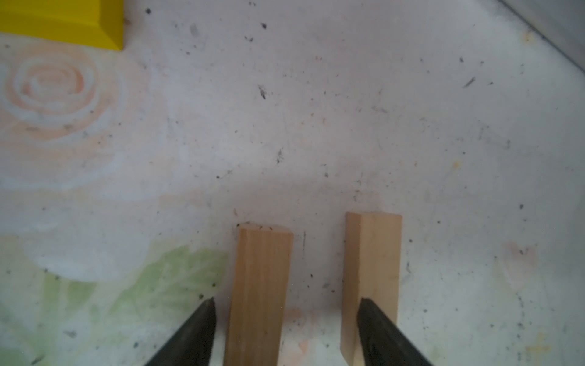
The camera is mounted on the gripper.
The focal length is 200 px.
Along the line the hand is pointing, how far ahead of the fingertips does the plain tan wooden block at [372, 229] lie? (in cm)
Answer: approximately 2.1cm
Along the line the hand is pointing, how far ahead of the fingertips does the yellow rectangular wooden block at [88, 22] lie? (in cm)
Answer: approximately 3.2cm
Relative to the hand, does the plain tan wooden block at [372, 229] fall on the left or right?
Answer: right
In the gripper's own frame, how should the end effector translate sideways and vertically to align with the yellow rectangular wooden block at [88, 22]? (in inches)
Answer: left by 2.8in, then up by 4.2in
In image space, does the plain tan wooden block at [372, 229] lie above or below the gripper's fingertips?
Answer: above
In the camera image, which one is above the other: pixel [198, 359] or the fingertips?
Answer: the fingertips
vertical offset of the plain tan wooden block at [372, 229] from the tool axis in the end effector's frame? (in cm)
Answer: up by 2.7cm
